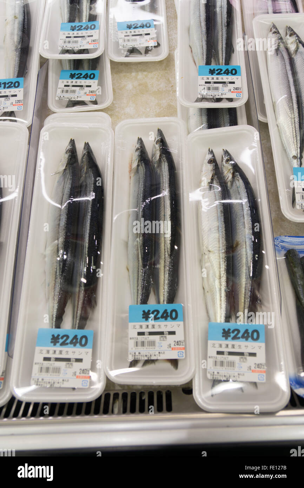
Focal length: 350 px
Compute the depth of the price label sticker @ (x=62, y=358) in camera coordinates. No need to be exact. 0.36m
distance from camera to the blue price tag @ (x=65, y=338)? No need to be exact. 0.37m
distance camera the raw saury fish @ (x=61, y=236)
No need to be exact. 0.41m
Depth reading at the point at (x=259, y=241)? No need to be exact. 0.41m
Can you see whether the point at (x=128, y=68) or the point at (x=137, y=397) is farther from the camera? The point at (x=128, y=68)
Estimate depth: the point at (x=237, y=294). No need to be exact. 0.39m
How far is it from the raw saury fish @ (x=61, y=236) over to the price label sticker @ (x=62, y=358)? No need to be exact. 0.14m
